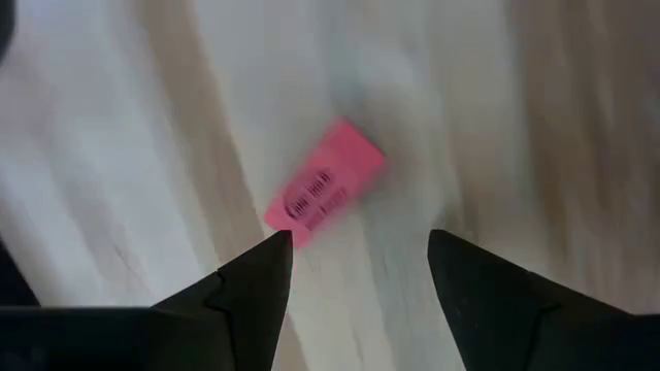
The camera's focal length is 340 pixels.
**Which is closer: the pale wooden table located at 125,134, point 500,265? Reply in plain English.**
Between the pale wooden table located at 125,134 and point 500,265, the one that comes first in depth is point 500,265.

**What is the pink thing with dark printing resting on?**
It is resting on a pale, streaked wood-look surface.

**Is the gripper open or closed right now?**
Open

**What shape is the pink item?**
Small rectangular block

